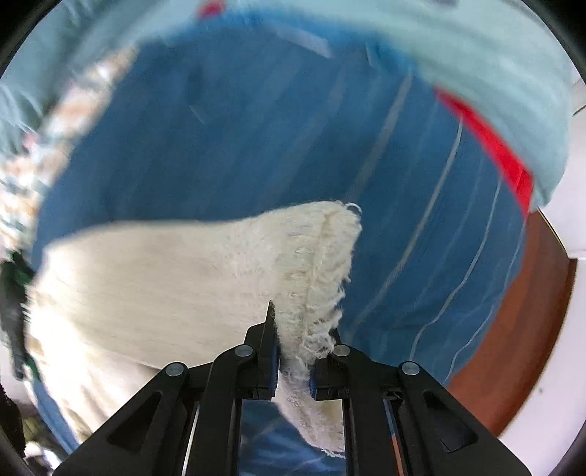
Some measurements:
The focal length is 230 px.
> Say the depth of the surface at (263, 149).
Options: 6.3 inches | 12.2 inches
6.3 inches
> Find the depth of the surface at (382, 246).
Options: 6.8 inches | 4.3 inches
6.8 inches
> Let me know the depth of the surface at (380, 151).
Options: 3.1 inches | 6.4 inches
6.4 inches
> camera to the surface at (248, 135) distance pls
Options: 12.8 inches | 6.3 inches
6.3 inches
> does the surface at (161, 303) sit further than 3 inches away from the lens
Options: No | Yes
Yes
> If I'm looking through this camera, how far away is the surface at (321, 110)?
Options: 6.1 inches | 9.5 inches | 14.7 inches
6.1 inches
> Range to the surface at (158, 141)?
Options: 3.2 inches | 6.8 inches | 14.4 inches
6.8 inches
